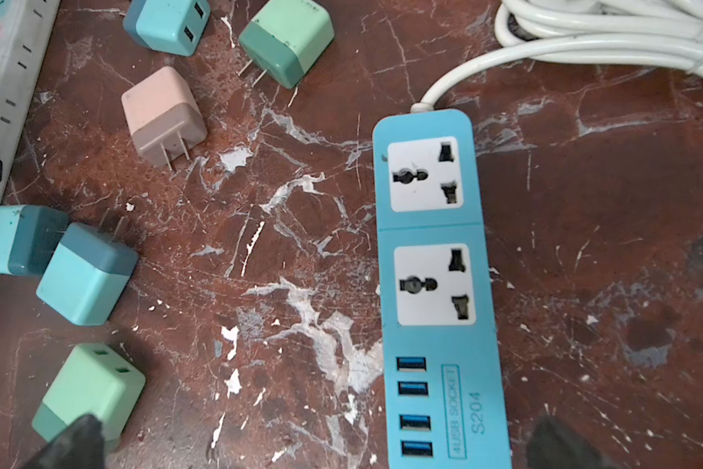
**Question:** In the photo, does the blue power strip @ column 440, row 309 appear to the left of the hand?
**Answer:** no

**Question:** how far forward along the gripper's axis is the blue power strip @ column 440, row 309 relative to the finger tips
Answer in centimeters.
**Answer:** 8.8

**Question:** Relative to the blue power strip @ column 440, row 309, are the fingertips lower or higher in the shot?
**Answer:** lower

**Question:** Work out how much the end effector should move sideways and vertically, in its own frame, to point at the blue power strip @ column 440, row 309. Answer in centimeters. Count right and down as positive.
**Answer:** (5.6, 4.3)

